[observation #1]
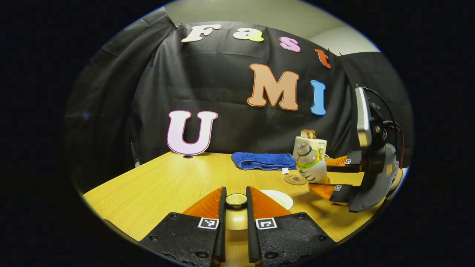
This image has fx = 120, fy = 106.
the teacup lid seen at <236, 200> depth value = 0.117 m
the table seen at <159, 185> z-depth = 0.261 m
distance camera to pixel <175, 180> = 0.315 m
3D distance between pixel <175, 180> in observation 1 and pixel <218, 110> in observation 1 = 0.482 m
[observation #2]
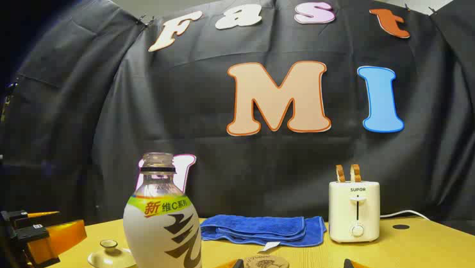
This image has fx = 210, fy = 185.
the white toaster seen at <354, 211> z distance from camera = 0.335 m
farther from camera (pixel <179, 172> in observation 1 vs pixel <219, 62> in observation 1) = Pixel <219, 62> in observation 1
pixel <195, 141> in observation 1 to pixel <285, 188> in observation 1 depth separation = 0.339 m
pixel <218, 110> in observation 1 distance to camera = 0.661 m
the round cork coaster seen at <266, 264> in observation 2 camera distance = 0.288 m
